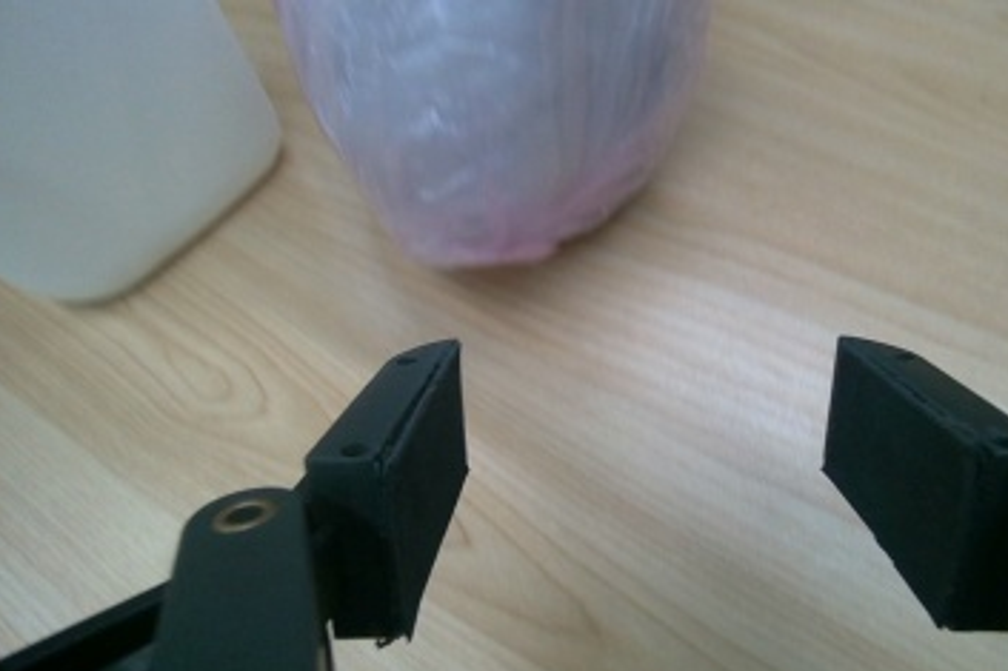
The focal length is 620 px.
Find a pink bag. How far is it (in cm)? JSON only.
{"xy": [498, 107], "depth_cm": 14.7}
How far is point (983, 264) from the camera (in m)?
0.20
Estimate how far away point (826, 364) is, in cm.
18.4
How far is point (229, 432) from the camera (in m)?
0.18
